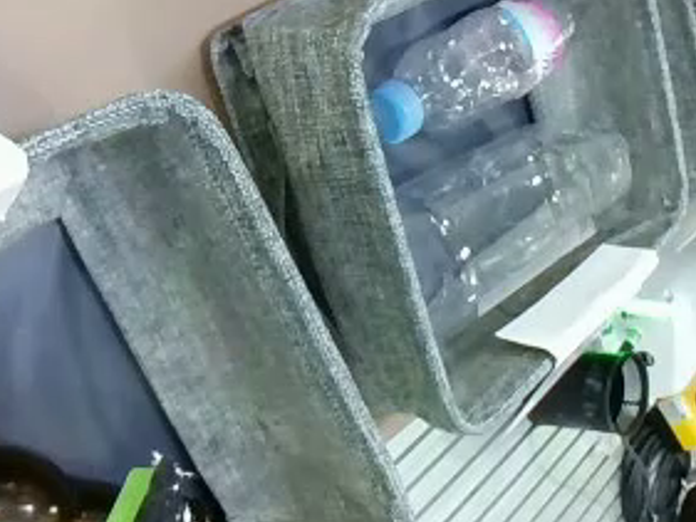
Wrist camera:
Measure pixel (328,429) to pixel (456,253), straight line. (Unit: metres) 0.200
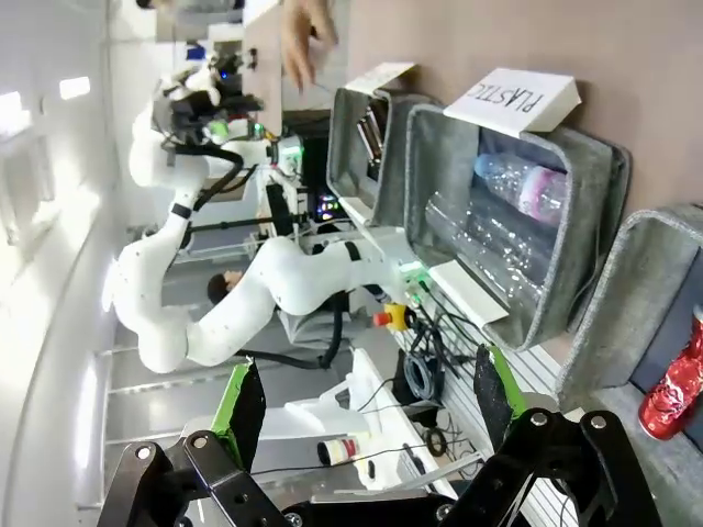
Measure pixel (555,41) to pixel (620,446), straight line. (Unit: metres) 0.429
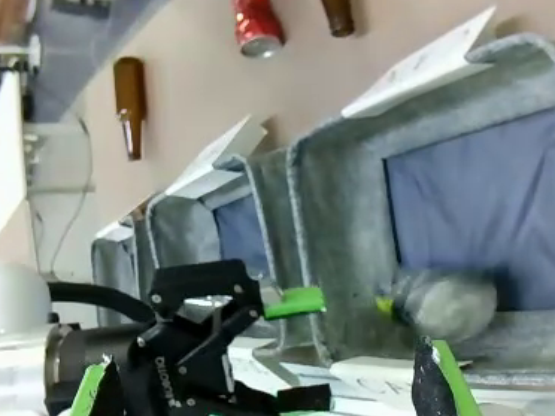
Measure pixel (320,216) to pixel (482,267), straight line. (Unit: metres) 0.152
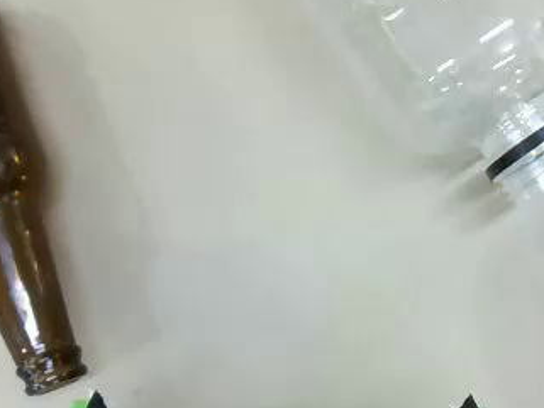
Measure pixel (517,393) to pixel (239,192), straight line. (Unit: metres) 0.124
